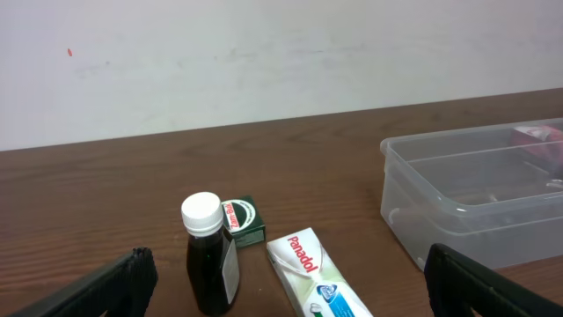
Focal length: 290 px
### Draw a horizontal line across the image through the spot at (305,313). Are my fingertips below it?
nope

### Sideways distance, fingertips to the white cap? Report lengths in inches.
left: 2.3 inches

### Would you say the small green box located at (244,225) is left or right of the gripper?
left

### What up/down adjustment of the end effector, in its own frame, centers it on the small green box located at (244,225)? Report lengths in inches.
down: 5.1 inches

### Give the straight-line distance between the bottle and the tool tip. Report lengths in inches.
5.6 inches

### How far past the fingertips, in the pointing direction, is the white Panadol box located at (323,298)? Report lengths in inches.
3.4 inches

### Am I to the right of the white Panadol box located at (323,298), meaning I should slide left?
nope

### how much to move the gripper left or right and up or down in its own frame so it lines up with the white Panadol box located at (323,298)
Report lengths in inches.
right: 1.3 inches and down: 5.1 inches

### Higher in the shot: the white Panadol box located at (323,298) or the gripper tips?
the gripper tips

